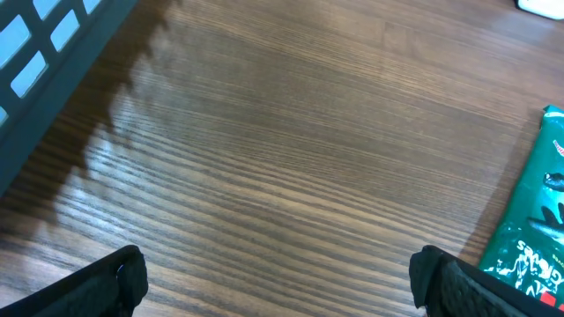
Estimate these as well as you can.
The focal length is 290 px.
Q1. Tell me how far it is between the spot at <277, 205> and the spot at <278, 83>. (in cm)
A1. about 11.3 cm

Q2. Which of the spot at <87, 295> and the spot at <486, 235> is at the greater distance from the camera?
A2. the spot at <486, 235>

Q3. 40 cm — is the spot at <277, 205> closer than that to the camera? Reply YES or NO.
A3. YES

